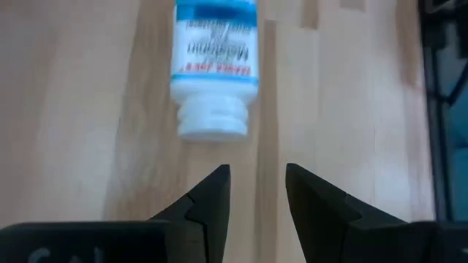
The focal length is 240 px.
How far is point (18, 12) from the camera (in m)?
0.147
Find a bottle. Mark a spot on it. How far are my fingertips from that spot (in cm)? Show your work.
Where the fingertips would meet: pixel (258, 175), depth ≈ 11.0 cm
Bottle: pixel (215, 44), depth ≈ 12.7 cm
Ahead = object depth − fingertip depth = 12.7 − 11.0 = 1.7 cm
Right of the fingertips ≈ -2.1 cm
Down from the fingertips ≈ -6.8 cm
Distance = √(ahead² + right² + down²) = √(1.7² + (-2.1)² + (-6.8)²) = 7.3 cm
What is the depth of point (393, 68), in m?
0.196
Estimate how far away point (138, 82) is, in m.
0.154
